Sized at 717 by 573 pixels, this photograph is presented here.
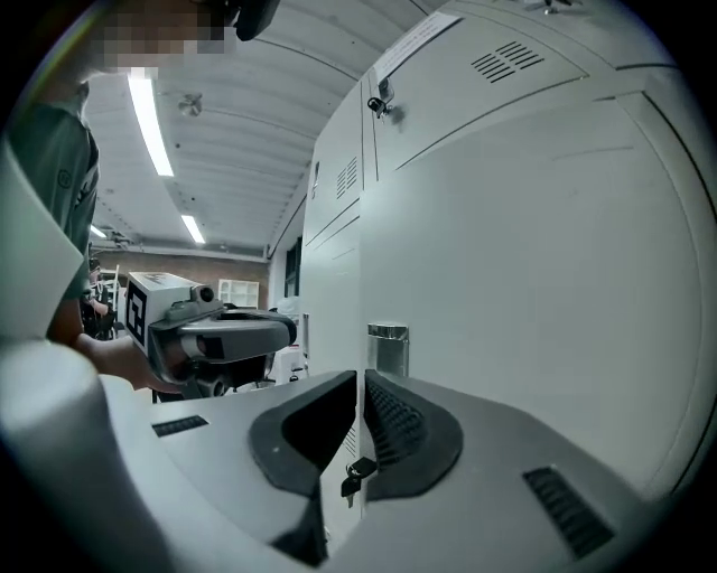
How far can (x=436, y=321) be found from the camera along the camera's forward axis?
11.9 centimetres

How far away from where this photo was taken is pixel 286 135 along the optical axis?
4.179ft

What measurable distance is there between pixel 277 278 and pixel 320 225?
3.70 meters

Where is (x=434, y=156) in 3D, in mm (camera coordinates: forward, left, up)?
(129, -72, 125)

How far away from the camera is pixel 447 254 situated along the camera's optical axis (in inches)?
4.52

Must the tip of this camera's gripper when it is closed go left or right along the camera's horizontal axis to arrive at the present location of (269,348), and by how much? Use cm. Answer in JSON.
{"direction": "left", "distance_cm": 6.7}

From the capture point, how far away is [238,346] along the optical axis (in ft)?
0.39

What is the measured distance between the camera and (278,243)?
339.8cm

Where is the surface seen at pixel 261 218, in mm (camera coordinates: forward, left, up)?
(2794, 1807, 1285)

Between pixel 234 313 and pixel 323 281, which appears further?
pixel 323 281

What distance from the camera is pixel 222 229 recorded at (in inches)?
116.71

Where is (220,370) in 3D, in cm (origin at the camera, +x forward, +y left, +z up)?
(14.6, 15.4, -9.3)

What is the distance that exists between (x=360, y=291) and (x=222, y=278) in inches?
188.94

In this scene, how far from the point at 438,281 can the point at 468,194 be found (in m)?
0.07

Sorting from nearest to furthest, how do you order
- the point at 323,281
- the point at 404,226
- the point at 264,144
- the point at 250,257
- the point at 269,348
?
the point at 269,348 < the point at 404,226 < the point at 323,281 < the point at 264,144 < the point at 250,257

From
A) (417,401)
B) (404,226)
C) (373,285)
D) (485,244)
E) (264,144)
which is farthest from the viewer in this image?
(264,144)

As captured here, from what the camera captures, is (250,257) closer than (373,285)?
No

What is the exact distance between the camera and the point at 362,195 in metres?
0.22

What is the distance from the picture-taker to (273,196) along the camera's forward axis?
2.22m

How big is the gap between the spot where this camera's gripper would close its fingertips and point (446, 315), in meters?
0.08

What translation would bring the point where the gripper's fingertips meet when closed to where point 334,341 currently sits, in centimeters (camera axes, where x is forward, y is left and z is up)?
(15.7, 3.1, -3.5)

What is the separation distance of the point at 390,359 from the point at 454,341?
2.57 inches

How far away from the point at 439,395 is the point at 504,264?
0.09 m

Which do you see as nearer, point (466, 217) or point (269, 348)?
point (466, 217)

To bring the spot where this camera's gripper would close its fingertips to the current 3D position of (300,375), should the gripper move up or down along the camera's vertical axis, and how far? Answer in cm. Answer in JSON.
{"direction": "down", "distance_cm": 16.7}

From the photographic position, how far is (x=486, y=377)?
0.08 m
